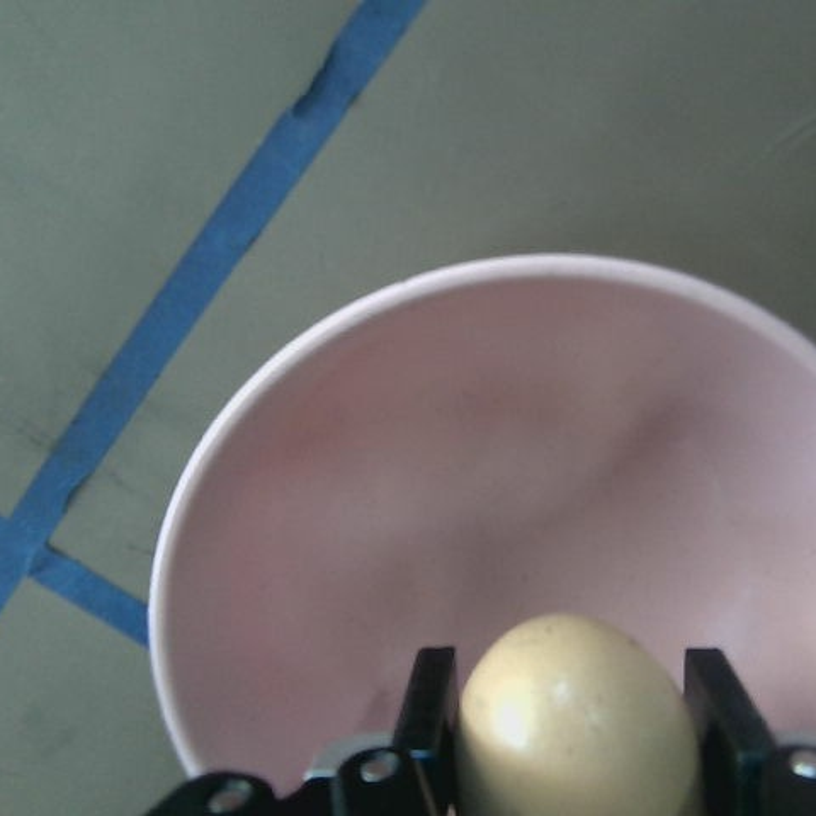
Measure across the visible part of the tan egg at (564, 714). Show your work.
Actual span ≈ 4.0 cm
Endpoints: (459, 714), (689, 714)
Span in the image = 689 - 459 = 230 px
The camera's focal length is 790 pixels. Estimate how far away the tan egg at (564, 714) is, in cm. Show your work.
Distance from the camera = focal length * actual span / span in the image = 790 * 4.0 / 230 = 13.7 cm
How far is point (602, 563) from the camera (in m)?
0.18
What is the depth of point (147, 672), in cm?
19.5
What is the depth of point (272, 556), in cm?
16.0
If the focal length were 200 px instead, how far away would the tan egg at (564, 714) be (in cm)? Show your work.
Distance from the camera = focal length * actual span / span in the image = 200 * 4.0 / 230 = 3.5 cm
